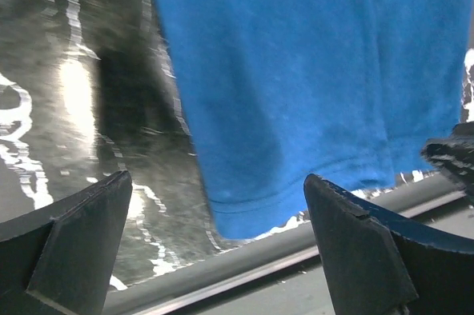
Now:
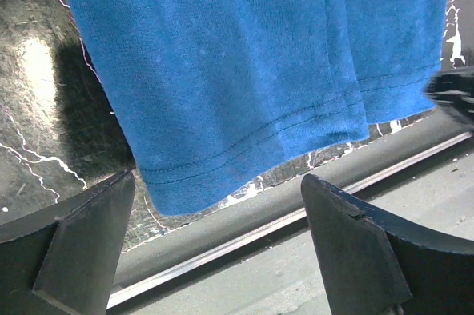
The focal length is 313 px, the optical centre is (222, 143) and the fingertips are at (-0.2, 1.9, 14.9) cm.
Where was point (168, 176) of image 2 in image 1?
[235, 208]
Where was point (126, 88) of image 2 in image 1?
[209, 139]
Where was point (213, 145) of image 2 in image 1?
[271, 186]
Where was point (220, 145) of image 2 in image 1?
[276, 187]
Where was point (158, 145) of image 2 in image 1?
[229, 183]
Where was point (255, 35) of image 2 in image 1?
[309, 103]
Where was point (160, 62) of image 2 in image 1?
[237, 121]
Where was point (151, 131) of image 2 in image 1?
[224, 172]
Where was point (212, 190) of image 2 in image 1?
[267, 221]
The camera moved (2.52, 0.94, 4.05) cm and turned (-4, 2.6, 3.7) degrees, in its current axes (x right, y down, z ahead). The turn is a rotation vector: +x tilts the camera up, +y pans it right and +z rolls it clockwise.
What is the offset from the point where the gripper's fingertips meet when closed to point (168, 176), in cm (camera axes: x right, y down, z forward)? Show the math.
Same point in image 1: (235, 208)
Lens distortion: small
Without the rotation = (235, 208) rotated by (4, -2.6, -3.7) degrees = (224, 185)
Shift in x = 224 - 168 = 56 px
Pixels from centre = 224 - 222 = 2 px
Depth = (focal length · move right - pixels from centre · move ahead) / shift = (313 · 2.52 - 2 · 4.05) / 56 = (788.76 - 8.1) / 56 = 780.66 / 56 = 13.9 cm
Right of the camera = (x - centre x) · depth / focal length = (168 - 222) · 13.9 / 313 = -2.4 cm
Down from the camera = (y - centre y) · depth / focal length = (176 - 143) · 13.9 / 313 = 1.5 cm
From the fingertips = (right, down, depth) - fingertips = (-2.4, 1.5, 13.9) - (-0.2, 1.9, 14.9) = (-2.2, -0.4, -1.0) cm
Would closing now pinch that exact spot? maybe
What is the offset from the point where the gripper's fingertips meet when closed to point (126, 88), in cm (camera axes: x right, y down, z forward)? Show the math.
Same point in image 1: (209, 139)
Lens distortion: small
Without the rotation = (209, 139) rotated by (4, -2.6, -3.7) degrees = (194, 118)
Shift in x = 194 - 126 = 68 px
Pixels from centre = 194 - 222 = -28 px
Depth = (focal length · move right - pixels from centre · move ahead) / shift = (313 · 2.52 - (-28) · 4.05) / 68 = (788.76 - (-113.4)) / 68 = 902.16 / 68 = 13.3 cm
Right of the camera = (x - centre x) · depth / focal length = (126 - 222) · 13.3 / 313 = -4.1 cm
Down from the camera = (y - centre y) · depth / focal length = (88 - 143) · 13.3 / 313 = -2.3 cm
From the fingertips = (right, down, depth) - fingertips = (-4.1, -2.3, 13.3) - (-0.2, 1.9, 14.9) = (-3.9, -4.2, -1.6) cm
Would closing now pinch that exact spot? no
